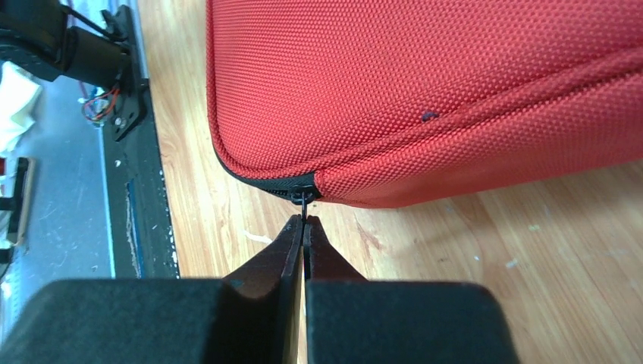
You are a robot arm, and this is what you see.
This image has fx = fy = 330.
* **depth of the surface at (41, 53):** 34.7 centimeters
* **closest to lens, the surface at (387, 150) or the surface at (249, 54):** The surface at (387, 150)
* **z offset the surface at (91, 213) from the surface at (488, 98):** 35.3 centimeters
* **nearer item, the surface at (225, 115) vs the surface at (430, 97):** The surface at (430, 97)
